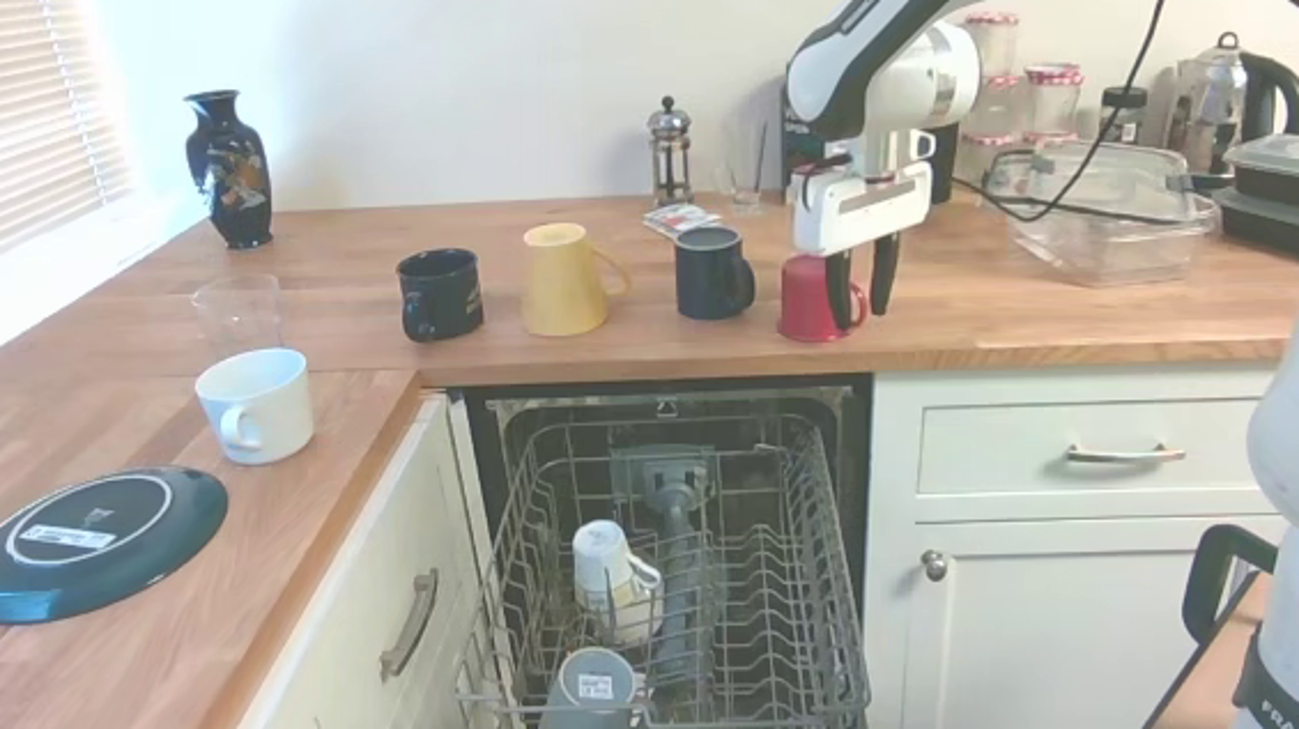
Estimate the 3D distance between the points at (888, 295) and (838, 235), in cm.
14.0
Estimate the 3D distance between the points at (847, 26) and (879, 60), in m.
0.04
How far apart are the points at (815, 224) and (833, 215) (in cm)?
2.2
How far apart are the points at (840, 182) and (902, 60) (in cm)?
15.2
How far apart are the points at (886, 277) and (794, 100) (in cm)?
28.2
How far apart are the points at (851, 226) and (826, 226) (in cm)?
4.3
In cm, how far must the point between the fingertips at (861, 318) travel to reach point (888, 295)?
4.2
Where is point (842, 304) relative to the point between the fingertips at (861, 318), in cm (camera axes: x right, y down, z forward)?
-2.9, -1.6, -3.6
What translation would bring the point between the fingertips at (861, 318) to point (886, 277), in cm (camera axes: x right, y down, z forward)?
2.7, -4.6, -0.4
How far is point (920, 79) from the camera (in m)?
0.80
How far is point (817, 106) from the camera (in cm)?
80.0
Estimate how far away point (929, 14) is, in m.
0.69
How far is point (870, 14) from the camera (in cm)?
73.2
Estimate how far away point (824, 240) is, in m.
0.92
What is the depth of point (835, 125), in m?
0.80
